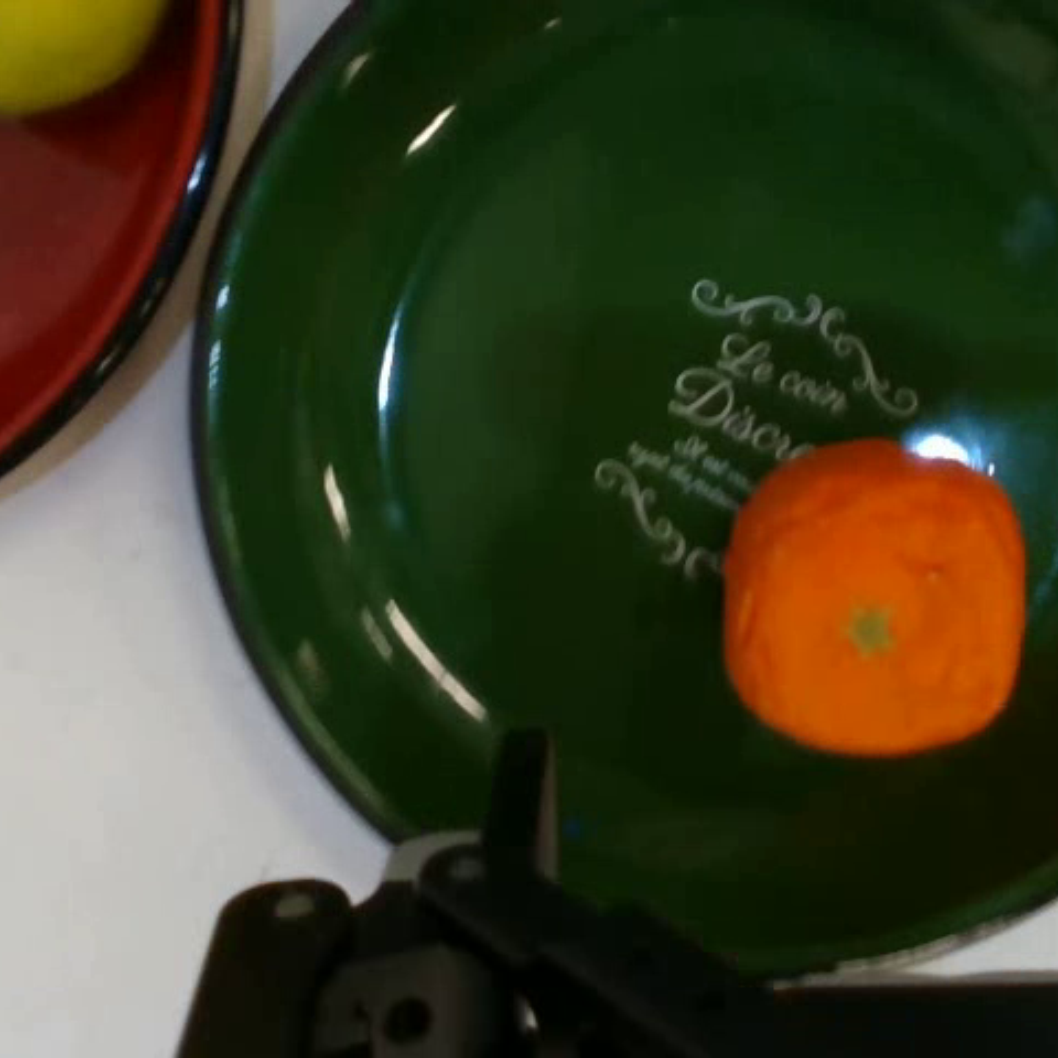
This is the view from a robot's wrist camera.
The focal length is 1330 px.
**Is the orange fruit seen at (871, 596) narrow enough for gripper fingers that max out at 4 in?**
yes

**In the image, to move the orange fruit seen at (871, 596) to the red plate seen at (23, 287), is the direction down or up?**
up

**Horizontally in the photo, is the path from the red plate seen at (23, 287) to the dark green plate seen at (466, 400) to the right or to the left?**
right

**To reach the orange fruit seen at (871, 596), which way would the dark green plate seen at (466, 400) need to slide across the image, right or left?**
right

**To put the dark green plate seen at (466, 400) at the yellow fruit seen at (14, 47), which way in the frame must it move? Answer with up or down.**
up

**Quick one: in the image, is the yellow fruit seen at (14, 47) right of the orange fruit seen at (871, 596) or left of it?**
left

